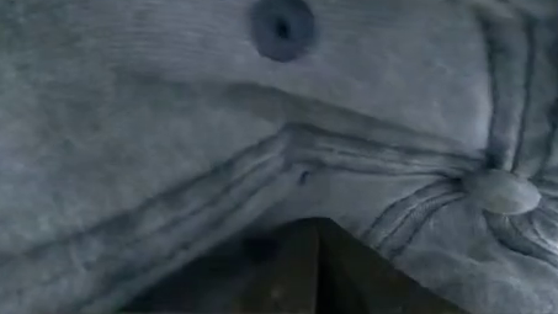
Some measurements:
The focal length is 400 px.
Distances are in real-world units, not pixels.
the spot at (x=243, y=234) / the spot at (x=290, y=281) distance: 3.2 cm
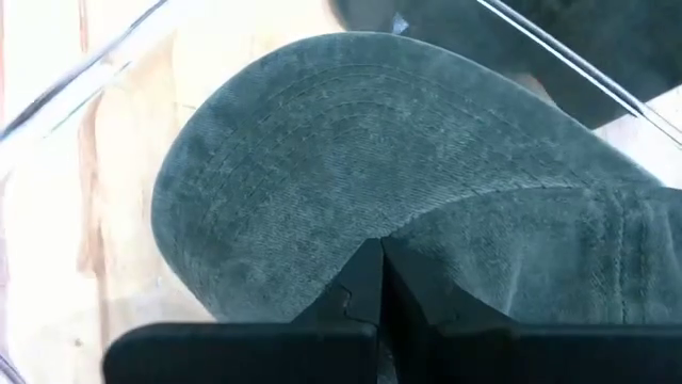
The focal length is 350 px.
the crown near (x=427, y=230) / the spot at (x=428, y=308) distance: 4.3 cm
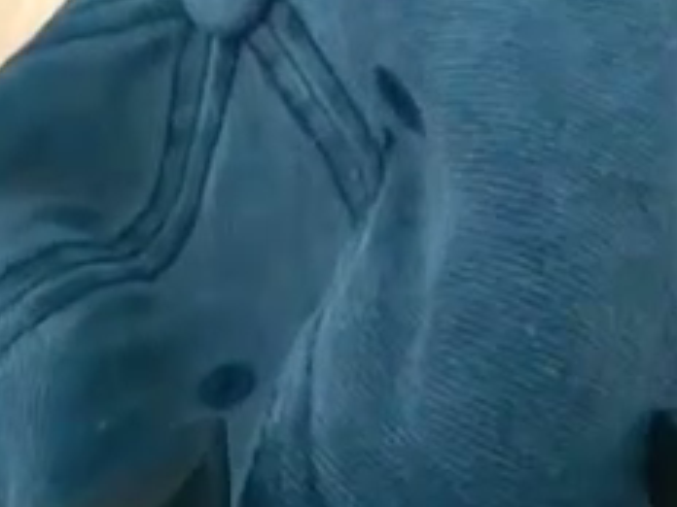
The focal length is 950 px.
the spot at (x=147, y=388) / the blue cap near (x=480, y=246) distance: 7.0 cm
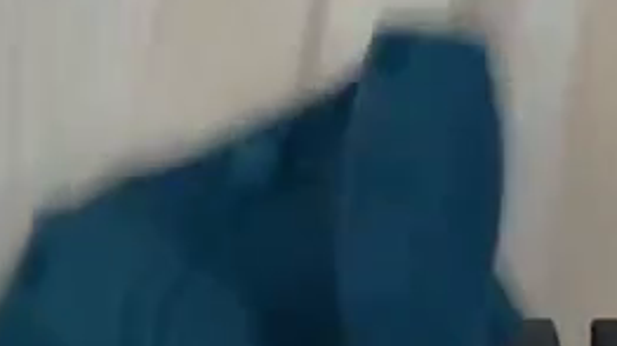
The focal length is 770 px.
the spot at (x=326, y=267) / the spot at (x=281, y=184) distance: 3.1 cm
